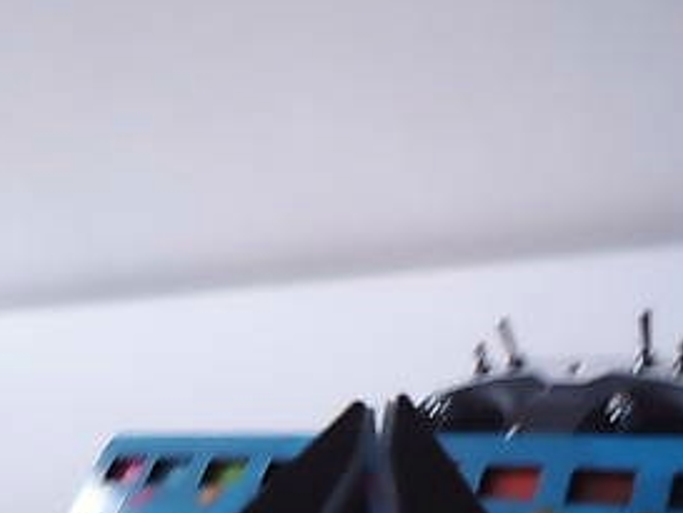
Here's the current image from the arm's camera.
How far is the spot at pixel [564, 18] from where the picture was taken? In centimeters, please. 54.2
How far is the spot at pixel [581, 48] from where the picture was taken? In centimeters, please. 54.7
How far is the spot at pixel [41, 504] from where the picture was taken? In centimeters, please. 58.6
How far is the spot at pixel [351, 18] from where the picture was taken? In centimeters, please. 59.0
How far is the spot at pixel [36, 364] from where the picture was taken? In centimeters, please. 75.0
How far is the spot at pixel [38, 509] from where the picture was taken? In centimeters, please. 58.2
